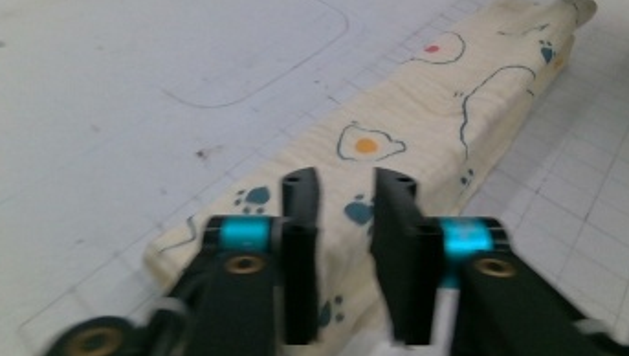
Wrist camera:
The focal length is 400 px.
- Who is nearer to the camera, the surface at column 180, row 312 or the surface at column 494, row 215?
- the surface at column 180, row 312
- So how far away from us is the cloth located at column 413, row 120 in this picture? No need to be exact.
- 0.19 m
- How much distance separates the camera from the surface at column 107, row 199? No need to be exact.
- 0.17 m
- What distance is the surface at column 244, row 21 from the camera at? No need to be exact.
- 0.28 m
